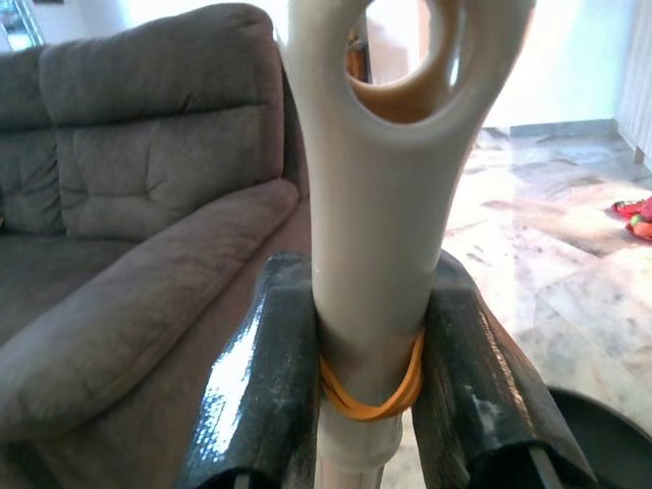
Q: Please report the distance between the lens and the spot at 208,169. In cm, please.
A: 95.8 cm
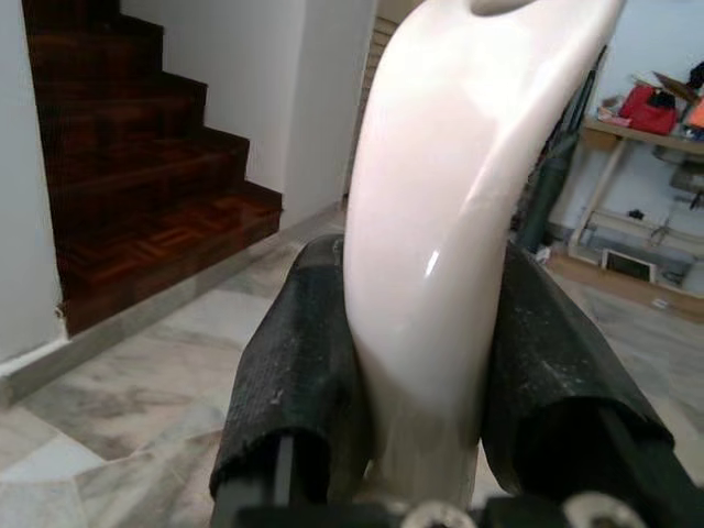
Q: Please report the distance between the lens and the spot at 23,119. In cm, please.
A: 83.8 cm
